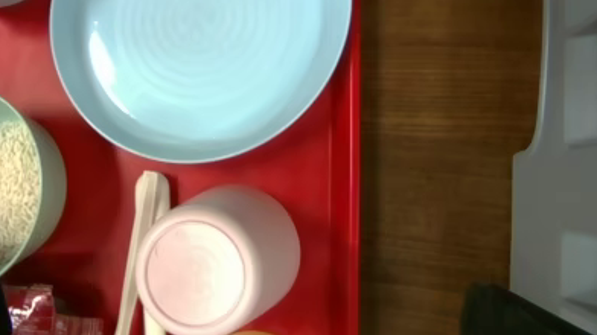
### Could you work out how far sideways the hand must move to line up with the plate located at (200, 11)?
It's 2.3 centimetres left.

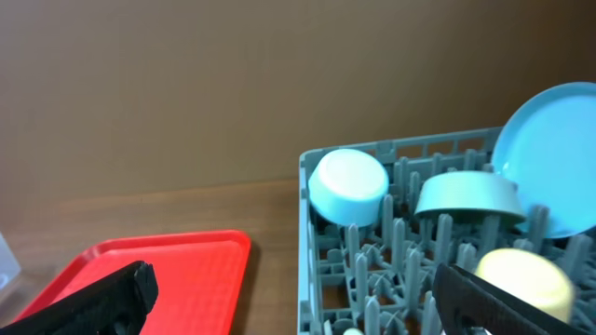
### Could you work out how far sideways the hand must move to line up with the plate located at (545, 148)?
It's 32.4 centimetres right.

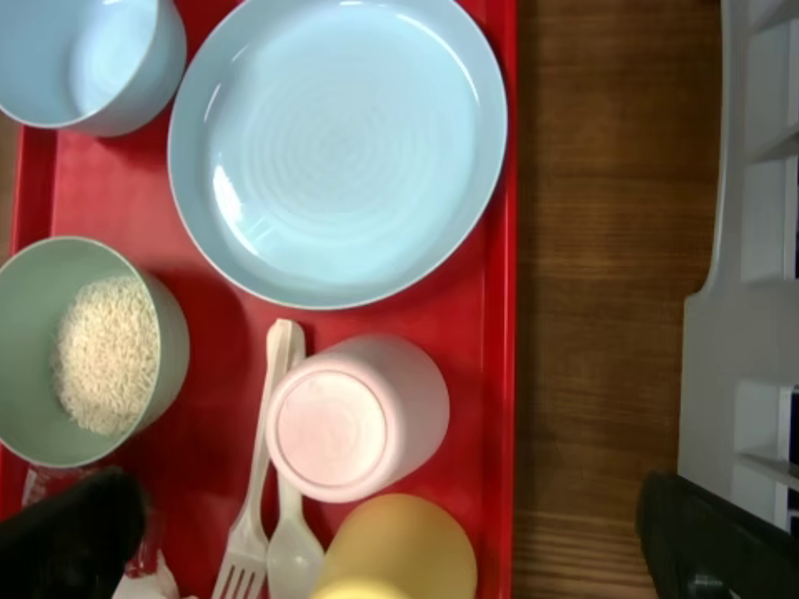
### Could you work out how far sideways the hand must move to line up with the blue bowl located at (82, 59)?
It's 19.8 centimetres left.

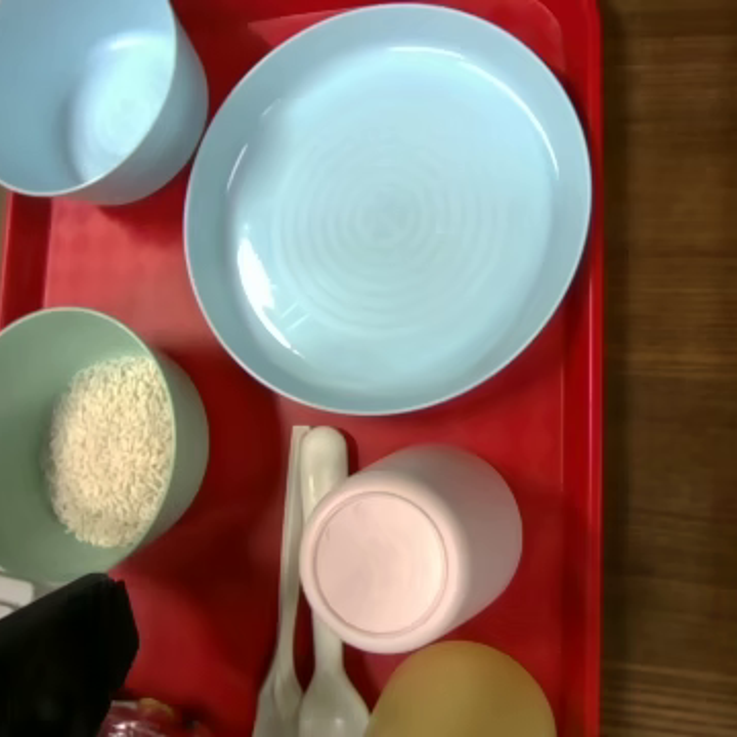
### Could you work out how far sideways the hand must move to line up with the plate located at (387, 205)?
It's 2.5 centimetres left.

